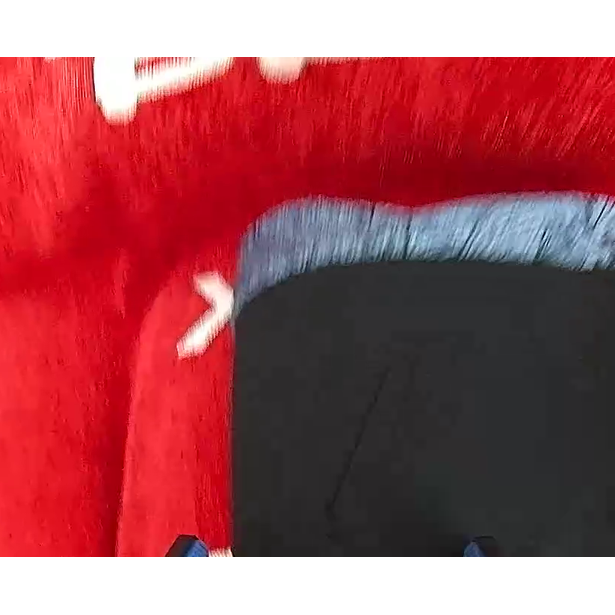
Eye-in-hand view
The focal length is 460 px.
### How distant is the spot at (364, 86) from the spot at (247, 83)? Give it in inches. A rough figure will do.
2 inches.

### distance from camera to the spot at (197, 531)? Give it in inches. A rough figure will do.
8 inches.

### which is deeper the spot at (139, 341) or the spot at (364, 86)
The spot at (139, 341).

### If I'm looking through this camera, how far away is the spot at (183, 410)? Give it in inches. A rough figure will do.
10 inches.

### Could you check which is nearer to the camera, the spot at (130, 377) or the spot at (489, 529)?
The spot at (489, 529).

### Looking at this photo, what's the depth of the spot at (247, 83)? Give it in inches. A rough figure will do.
7 inches.

